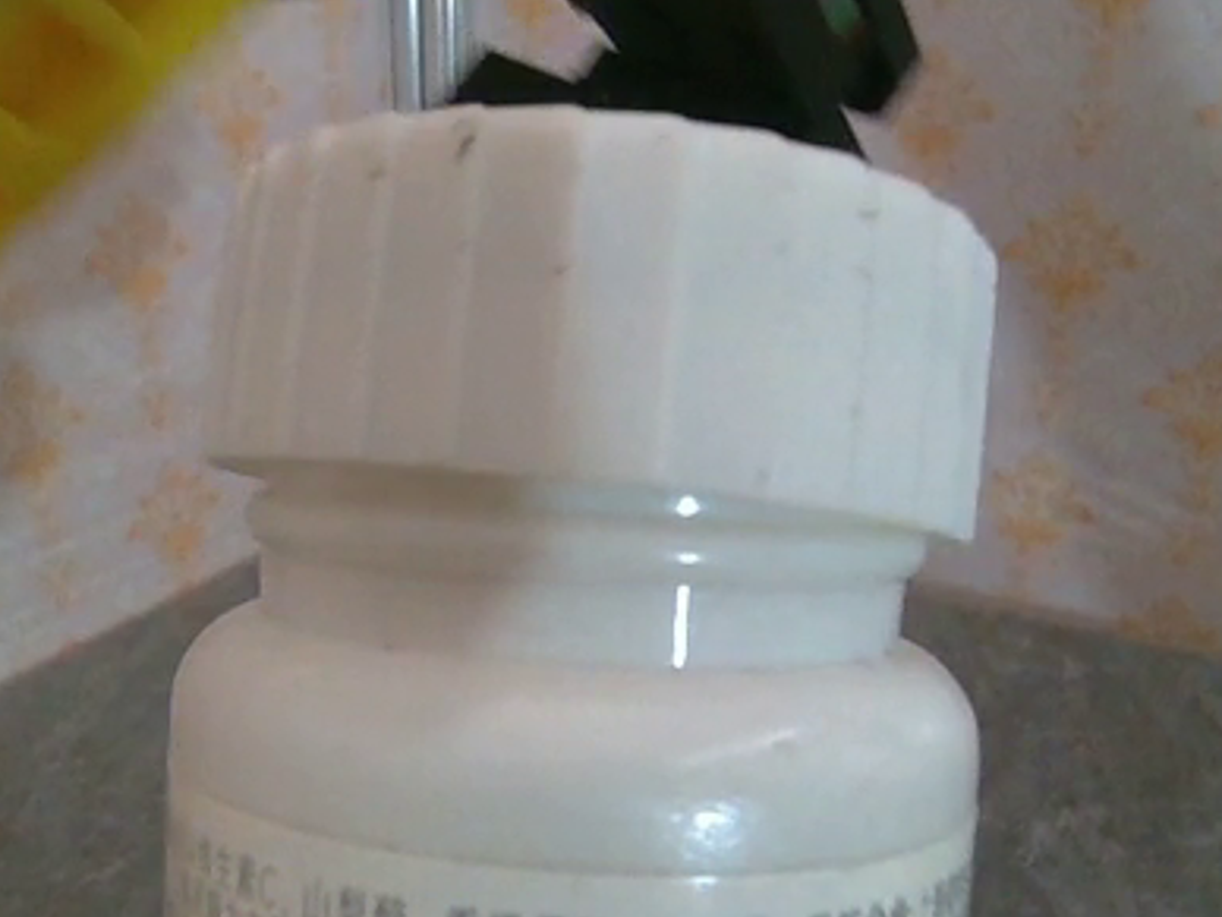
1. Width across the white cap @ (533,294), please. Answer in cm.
1.5 cm
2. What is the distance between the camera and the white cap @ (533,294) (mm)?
Around 49 mm.
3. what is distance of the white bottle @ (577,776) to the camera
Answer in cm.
Its depth is about 5.0 cm.
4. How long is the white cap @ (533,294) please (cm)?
3.7 cm end to end.
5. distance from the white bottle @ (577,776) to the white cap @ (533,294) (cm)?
They're about 1.9 cm apart.
